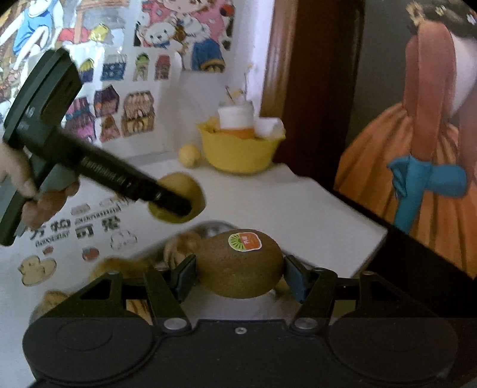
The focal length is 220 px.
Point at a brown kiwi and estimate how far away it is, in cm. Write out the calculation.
Pixel: (231, 272)
Endpoints: (197, 271), (283, 257)
Span in the image = sqrt((283 - 197)^2 + (271 - 257)^2) = 87 px
Actual span ≈ 5.3 cm
Distance from the camera = focal length * actual span / span in the image = 220 * 5.3 / 87 = 13.4 cm
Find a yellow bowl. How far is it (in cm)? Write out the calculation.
Pixel: (231, 154)
Endpoints: (202, 140), (273, 156)
Span in the image = sqrt((273 - 202)^2 + (156 - 140)^2) = 73 px
Actual span ≈ 16.4 cm
Distance from the camera = focal length * actual span / span in the image = 220 * 16.4 / 73 = 49.4 cm
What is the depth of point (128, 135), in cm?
44.4
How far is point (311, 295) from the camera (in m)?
0.07
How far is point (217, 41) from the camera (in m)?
0.46
